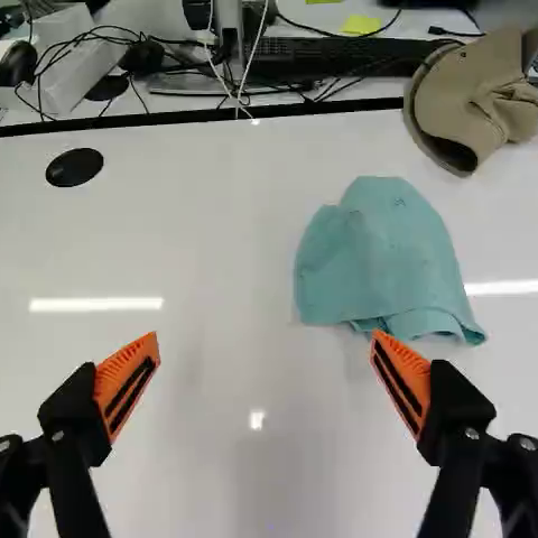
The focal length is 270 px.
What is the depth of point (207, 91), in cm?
47.0
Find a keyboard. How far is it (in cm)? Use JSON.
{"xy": [285, 58], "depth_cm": 46.4}
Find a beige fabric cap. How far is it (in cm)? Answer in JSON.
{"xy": [471, 101], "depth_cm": 40.3}
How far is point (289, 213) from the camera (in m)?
0.352
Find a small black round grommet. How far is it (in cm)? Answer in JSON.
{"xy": [75, 167], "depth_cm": 40.5}
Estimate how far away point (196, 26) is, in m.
0.515
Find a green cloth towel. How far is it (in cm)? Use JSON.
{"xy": [377, 266], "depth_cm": 25.4}
